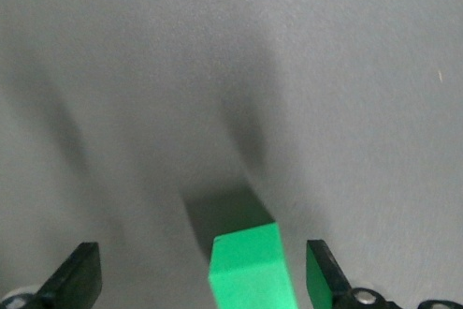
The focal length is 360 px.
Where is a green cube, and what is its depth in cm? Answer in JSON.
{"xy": [250, 279], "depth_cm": 16.3}
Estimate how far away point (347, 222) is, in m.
0.189
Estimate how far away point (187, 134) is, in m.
0.182
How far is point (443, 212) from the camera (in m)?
0.186
